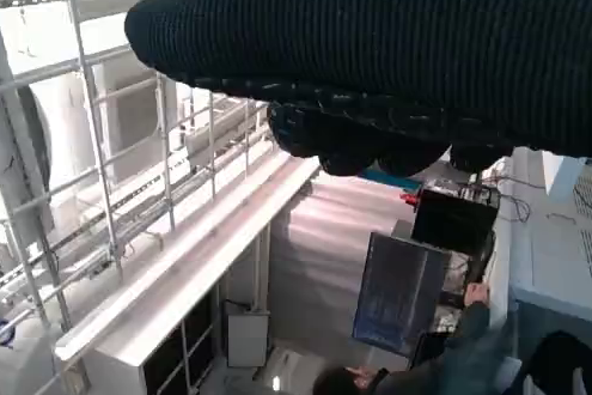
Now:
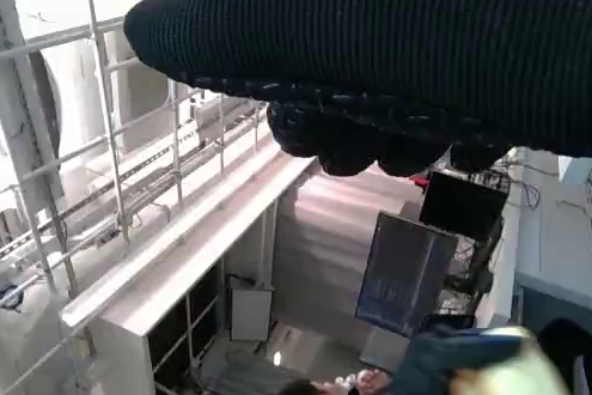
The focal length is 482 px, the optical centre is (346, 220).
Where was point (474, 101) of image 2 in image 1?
on the gripper
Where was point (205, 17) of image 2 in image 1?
on the gripper
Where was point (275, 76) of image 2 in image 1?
on the gripper
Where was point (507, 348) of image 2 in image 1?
moved
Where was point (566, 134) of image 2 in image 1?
on the gripper
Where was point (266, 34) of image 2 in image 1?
on the gripper
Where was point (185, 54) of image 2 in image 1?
on the gripper
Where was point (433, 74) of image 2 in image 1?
on the gripper
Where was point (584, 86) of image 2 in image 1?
on the gripper
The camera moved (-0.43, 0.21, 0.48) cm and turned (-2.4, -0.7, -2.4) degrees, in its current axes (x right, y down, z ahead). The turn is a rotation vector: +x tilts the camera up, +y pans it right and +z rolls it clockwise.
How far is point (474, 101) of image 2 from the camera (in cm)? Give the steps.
Match in image 1: it moves with the camera, so can't triangulate
Depth ≈ 6.6 cm
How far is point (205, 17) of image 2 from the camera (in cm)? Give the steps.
Match in image 1: it moves with the camera, so can't triangulate
Depth ≈ 7.4 cm
